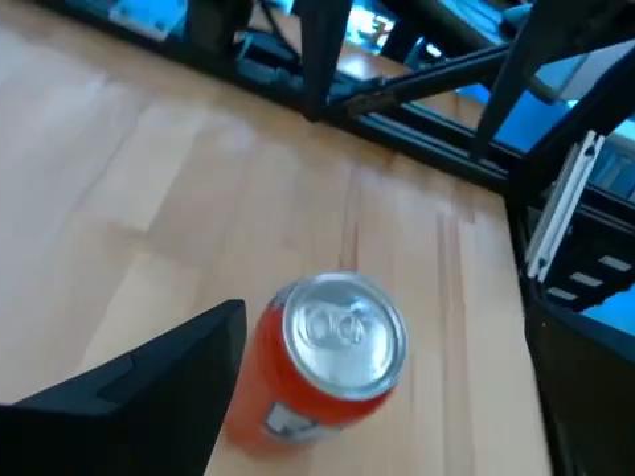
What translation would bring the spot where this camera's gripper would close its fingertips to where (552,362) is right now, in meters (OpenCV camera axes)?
(0.034, 0.007, -0.019)

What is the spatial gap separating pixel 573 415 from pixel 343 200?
0.31 m

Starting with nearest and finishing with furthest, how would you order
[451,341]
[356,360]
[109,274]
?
[356,360] → [109,274] → [451,341]

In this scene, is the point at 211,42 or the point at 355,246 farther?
the point at 211,42

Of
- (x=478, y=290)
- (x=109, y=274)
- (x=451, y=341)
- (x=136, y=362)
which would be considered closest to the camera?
(x=136, y=362)

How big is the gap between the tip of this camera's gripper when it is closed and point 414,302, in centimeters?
25.2

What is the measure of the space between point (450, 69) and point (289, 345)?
320 millimetres

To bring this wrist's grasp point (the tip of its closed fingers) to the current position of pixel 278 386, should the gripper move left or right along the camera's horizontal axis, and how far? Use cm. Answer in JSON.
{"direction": "left", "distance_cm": 3.2}

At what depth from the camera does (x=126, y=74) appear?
0.38 meters

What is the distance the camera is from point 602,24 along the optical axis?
16.8 cm

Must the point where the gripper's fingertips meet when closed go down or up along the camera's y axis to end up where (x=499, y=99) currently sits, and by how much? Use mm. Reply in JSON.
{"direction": "up", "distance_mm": 77}

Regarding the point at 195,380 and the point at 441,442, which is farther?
the point at 441,442

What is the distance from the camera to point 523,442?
12.19 inches

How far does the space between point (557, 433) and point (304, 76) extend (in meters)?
0.33

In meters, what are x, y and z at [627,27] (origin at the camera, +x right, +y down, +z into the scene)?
(0.145, -0.099, 0.190)

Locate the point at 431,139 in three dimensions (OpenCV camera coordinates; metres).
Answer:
(0.126, -0.108, 0.463)

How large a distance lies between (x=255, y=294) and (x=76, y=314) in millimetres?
109

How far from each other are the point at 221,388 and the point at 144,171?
27.6 cm

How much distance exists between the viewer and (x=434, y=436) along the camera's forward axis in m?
0.29

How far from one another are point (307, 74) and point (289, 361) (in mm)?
124

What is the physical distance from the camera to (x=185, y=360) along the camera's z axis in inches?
2.99

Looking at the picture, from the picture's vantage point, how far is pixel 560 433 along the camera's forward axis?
1.059 ft

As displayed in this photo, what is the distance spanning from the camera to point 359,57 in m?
0.53

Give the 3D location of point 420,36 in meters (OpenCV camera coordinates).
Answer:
(0.148, -0.290, 0.608)

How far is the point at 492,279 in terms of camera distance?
1.302ft

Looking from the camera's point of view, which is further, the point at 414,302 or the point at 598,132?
the point at 598,132

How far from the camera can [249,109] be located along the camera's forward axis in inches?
16.25
